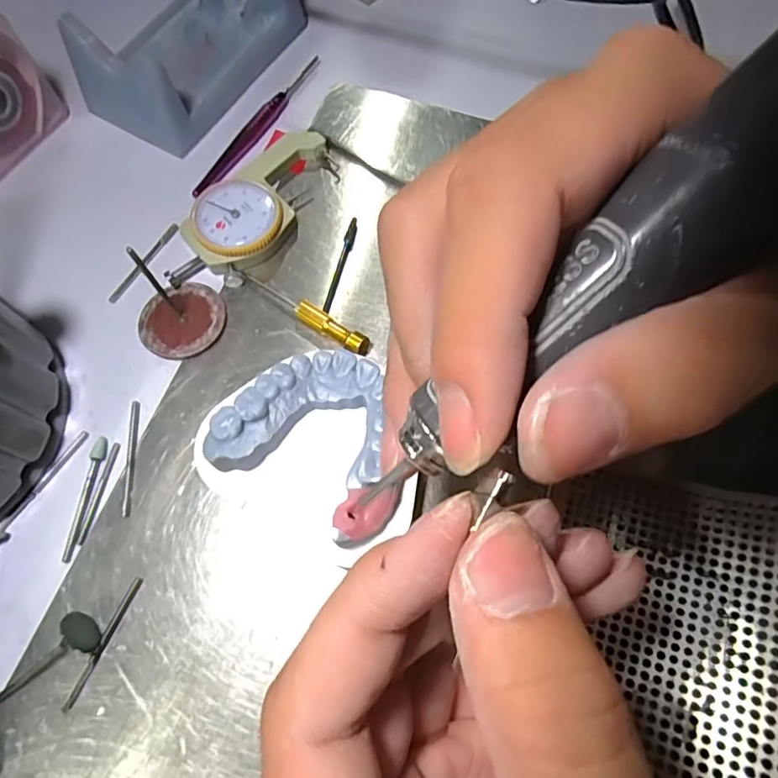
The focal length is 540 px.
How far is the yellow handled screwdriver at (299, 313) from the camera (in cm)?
21.6
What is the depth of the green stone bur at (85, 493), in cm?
19.4
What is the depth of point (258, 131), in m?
0.253
